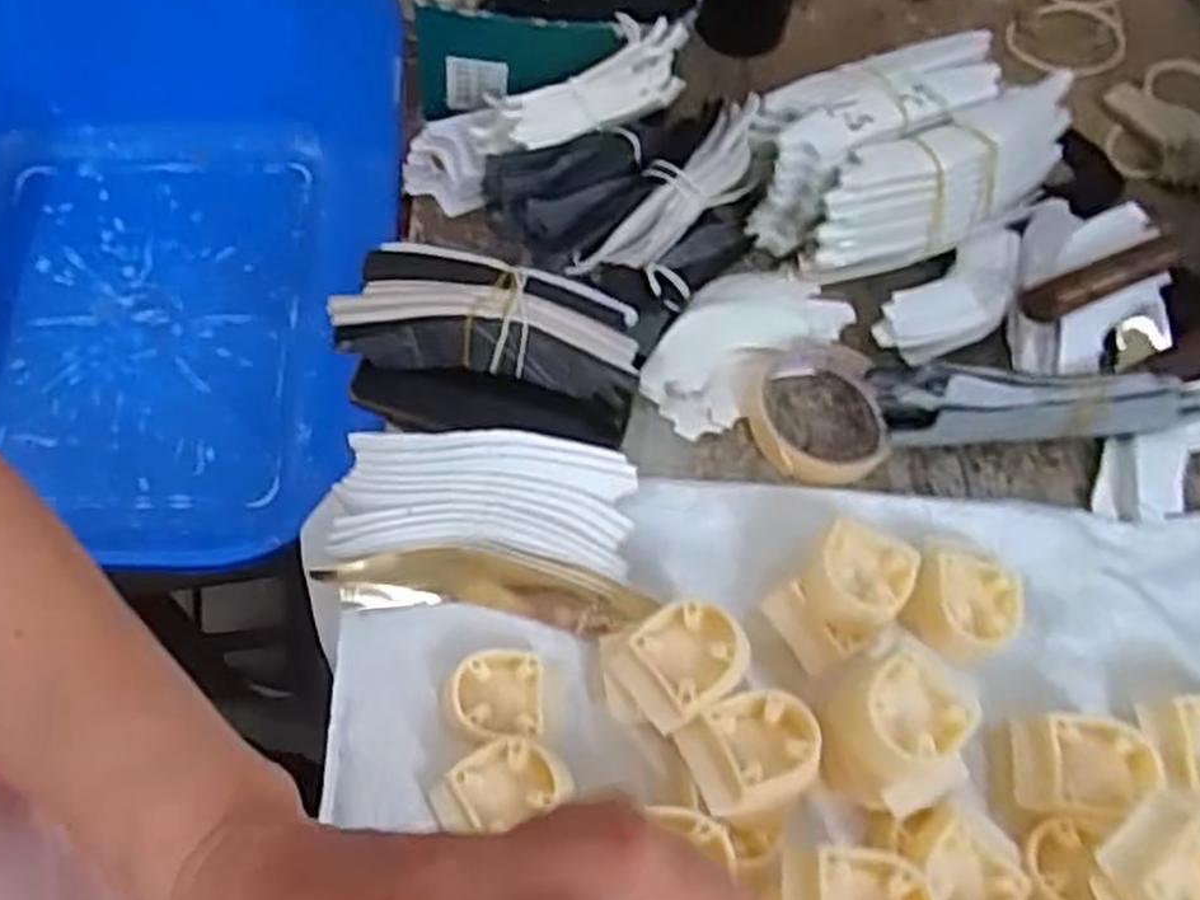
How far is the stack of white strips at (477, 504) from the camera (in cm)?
54.8
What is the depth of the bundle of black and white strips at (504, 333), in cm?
58.1
